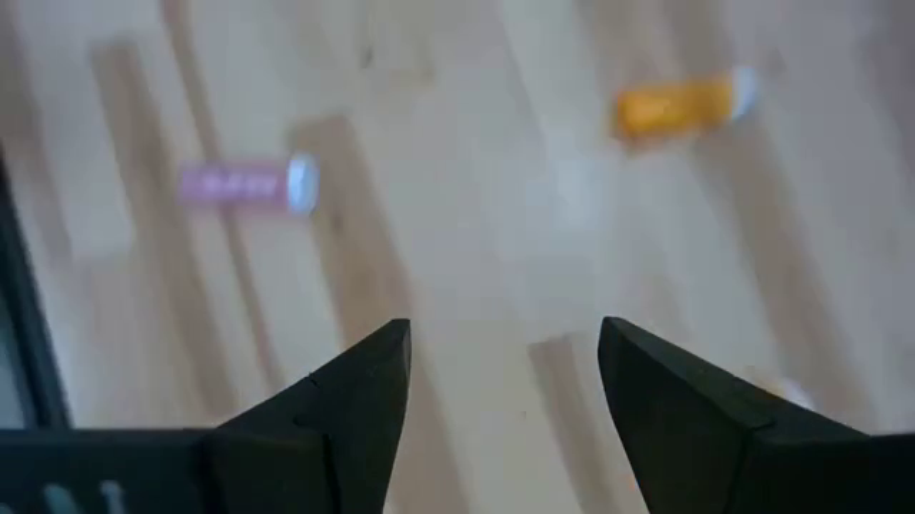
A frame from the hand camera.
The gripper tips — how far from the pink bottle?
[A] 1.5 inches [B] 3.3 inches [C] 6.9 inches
[C]
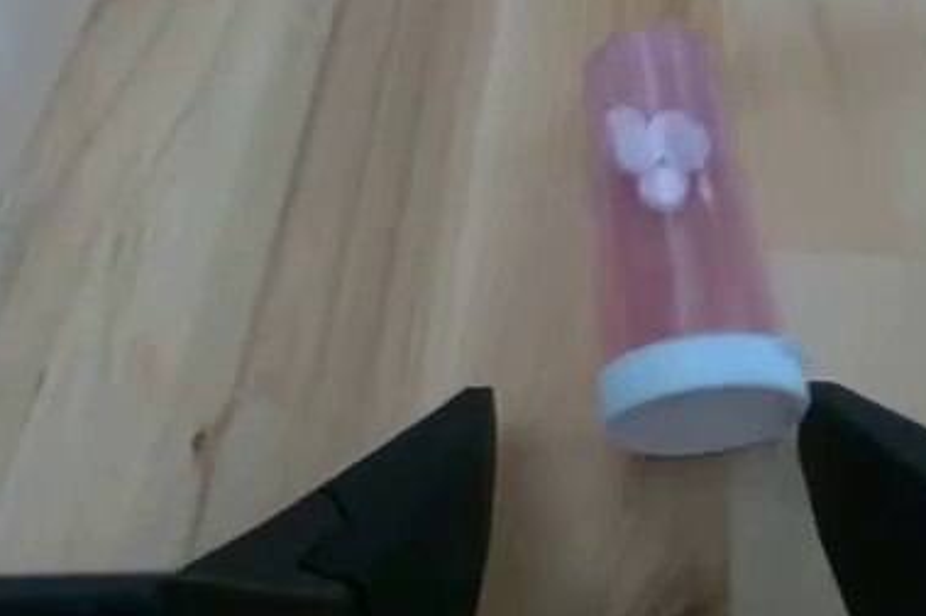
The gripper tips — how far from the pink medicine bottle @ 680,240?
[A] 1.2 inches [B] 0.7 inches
[A]
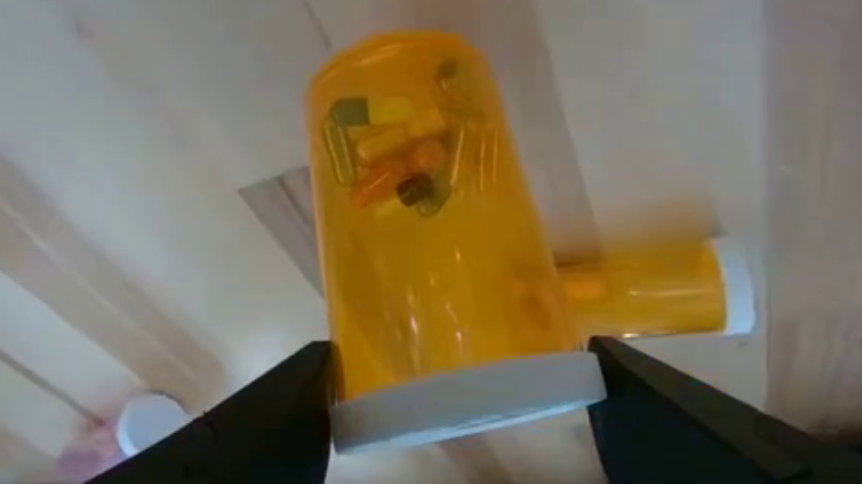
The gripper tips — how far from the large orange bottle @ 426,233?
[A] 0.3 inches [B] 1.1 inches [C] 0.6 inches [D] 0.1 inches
[B]
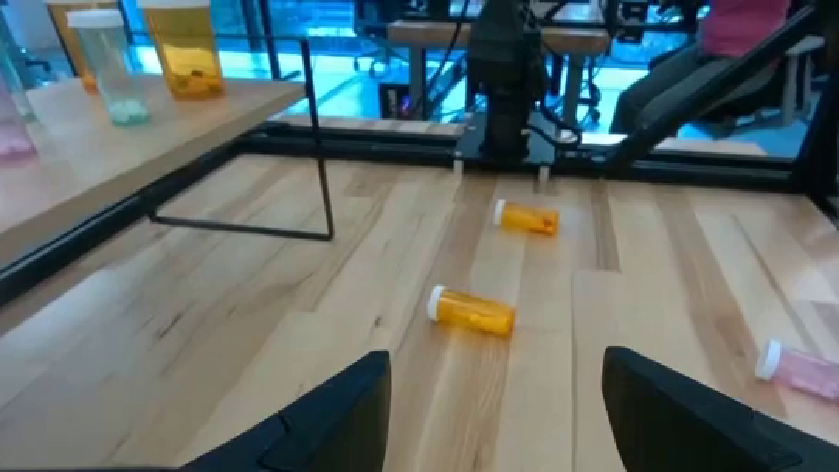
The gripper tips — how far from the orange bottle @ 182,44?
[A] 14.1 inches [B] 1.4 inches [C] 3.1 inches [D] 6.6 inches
[A]
